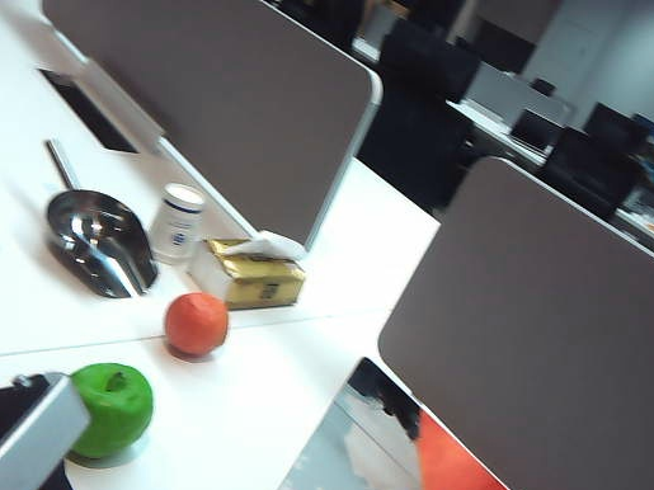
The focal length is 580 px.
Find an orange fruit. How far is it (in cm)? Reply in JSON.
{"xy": [196, 320], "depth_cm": 64.8}
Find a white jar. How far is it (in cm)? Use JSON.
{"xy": [174, 231], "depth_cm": 81.2}
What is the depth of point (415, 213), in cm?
159.7
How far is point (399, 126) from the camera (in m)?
2.036
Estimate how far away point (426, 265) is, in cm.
75.9
